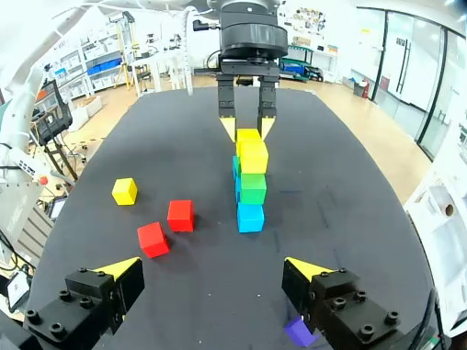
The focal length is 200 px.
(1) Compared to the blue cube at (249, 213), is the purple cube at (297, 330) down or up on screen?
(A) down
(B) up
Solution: A
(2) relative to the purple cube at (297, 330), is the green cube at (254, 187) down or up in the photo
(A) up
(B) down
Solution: A
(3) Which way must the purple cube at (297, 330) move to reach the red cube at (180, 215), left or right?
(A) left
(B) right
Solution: A
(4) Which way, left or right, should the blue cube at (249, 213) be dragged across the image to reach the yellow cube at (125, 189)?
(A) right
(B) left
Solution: B
